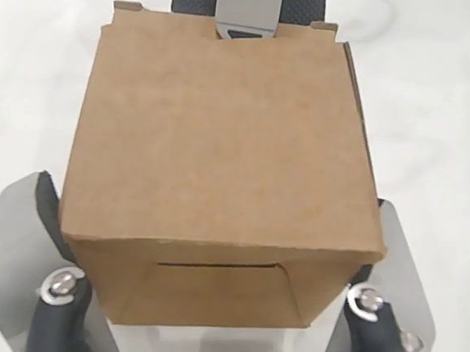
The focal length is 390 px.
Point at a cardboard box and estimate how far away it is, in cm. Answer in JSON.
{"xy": [219, 196], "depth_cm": 9.3}
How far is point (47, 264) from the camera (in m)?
0.09
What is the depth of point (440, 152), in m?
0.21
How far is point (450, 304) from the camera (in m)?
0.17
